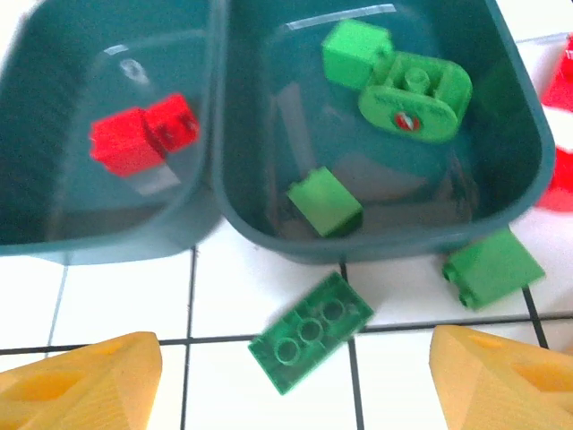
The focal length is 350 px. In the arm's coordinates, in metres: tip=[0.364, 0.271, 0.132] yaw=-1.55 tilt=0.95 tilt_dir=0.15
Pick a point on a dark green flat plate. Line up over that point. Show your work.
Dark green flat plate: pixel (310, 331)
Where the gripper would land: (333, 375)
Error right in the picture ~ -0.010 m
Error up in the picture ~ 0.020 m
Picture right, in the arm's axes = (cos(yaw), sin(yaw)) = (cos(-1.55), sin(-1.55)) = (0.021, -1.000)
Picture up, in the arm's axes = (-sin(yaw), cos(yaw)) = (1.000, 0.021)
Move = error right * picture right + error up * picture up = -0.010 * (0.021, -1.000) + 0.020 * (1.000, 0.021) = (0.020, 0.010) m
New position = tip + move = (0.364, 0.271) + (0.020, 0.010) = (0.384, 0.281) m
Length of the move = sqrt(0.020**2 + 0.010**2) = 0.022 m
Lined up already (within 0.02 m)? 0.022 >= 0.02, so no
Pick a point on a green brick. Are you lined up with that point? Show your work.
Green brick: pixel (493, 266)
Where the gripper would land: (333, 375)
Error right in the picture ~ 0.091 m
Error up in the picture ~ 0.050 m
Picture right, in the arm's axes = (cos(yaw), sin(yaw)) = (cos(-1.55), sin(-1.55)) = (0.021, -1.000)
Picture up, in the arm's axes = (-sin(yaw), cos(yaw)) = (1.000, 0.021)
Move = error right * picture right + error up * picture up = 0.091 * (0.021, -1.000) + 0.050 * (1.000, 0.021) = (0.052, -0.090) m
New position = tip + move = (0.364, 0.271) + (0.052, -0.090) = (0.416, 0.181) m
Length of the move = sqrt(0.052**2 + (-0.090)**2) = 0.104 m
Lined up (within 0.02 m)? 0.104 >= 0.02, so no
